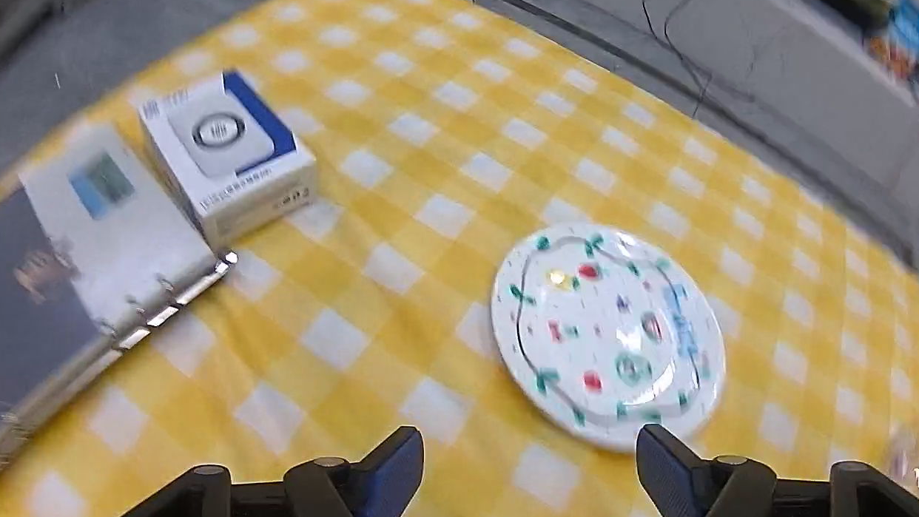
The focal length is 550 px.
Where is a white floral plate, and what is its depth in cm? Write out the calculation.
Location: (607, 333)
Edge pixels: (511, 251), (703, 421)
Size in the image = sqrt((703 - 511)**2 + (421 - 251)**2) = 256 px
Actual size ~ 15.0 cm
Distance = focal length * actual size / size in the image = 550 * 15.0 / 256 = 32.2 cm
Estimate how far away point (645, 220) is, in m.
0.39
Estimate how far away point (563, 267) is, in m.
0.34
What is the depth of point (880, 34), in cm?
134.0
